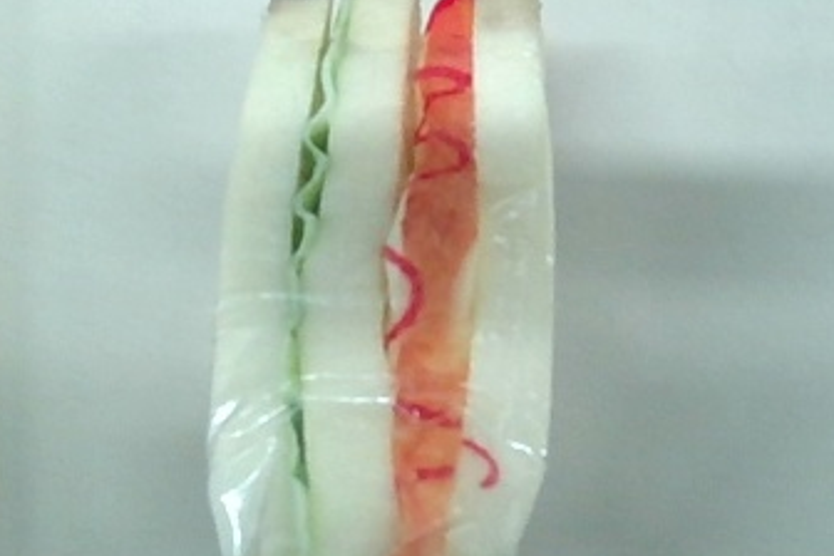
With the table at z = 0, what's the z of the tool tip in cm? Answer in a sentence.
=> The tool tip's height over the table is 10.1 cm.
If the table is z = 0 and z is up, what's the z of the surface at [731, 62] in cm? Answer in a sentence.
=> The surface at [731, 62] is 0.0 cm above the table.
